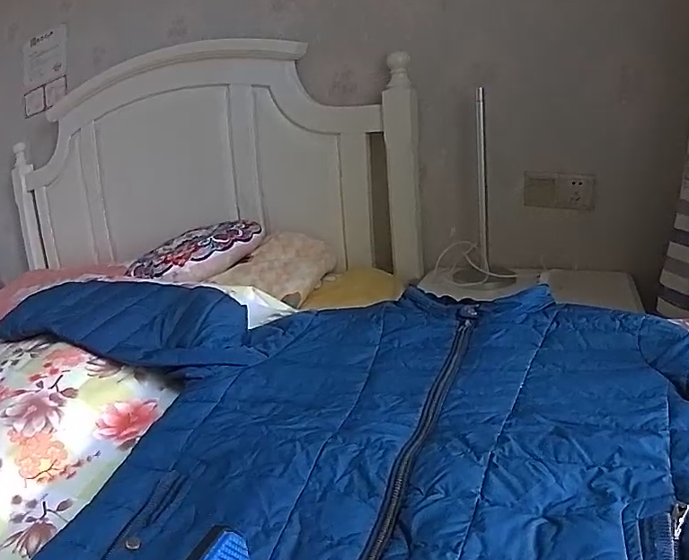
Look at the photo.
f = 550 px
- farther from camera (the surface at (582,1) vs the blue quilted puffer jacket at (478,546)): the surface at (582,1)
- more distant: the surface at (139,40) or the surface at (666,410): the surface at (139,40)
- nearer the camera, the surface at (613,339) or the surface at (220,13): the surface at (613,339)
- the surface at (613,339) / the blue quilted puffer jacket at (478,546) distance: 333 millimeters
